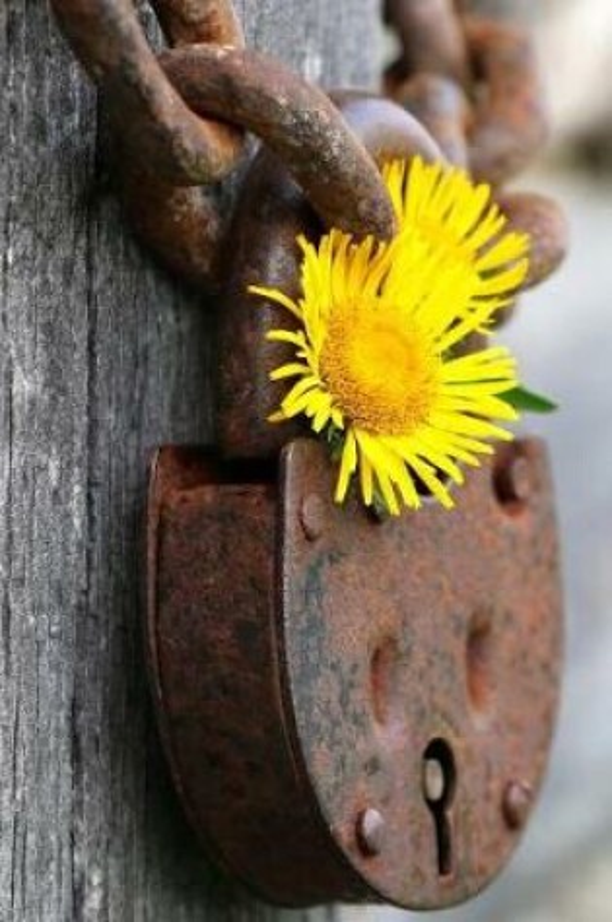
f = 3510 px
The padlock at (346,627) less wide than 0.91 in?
no
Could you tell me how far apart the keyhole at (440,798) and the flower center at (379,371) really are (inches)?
2.7
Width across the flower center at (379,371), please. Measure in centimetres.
1.9
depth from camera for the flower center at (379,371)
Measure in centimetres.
47.5
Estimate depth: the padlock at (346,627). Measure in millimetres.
481
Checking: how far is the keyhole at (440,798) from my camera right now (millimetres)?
506
